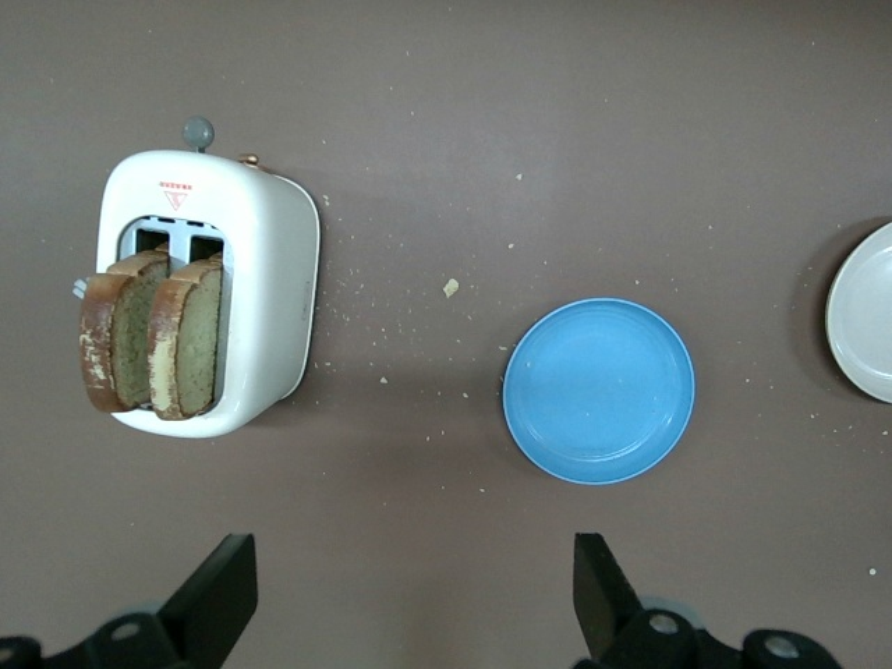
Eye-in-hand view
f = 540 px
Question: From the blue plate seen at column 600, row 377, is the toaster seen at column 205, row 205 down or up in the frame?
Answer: Up

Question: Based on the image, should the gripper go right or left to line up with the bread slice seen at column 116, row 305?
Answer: Left

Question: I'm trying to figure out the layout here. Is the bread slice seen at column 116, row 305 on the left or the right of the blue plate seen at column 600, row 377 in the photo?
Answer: Left

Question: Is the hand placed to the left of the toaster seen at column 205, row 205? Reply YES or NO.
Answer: NO

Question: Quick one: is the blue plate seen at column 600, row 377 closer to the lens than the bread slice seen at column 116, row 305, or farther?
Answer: Farther

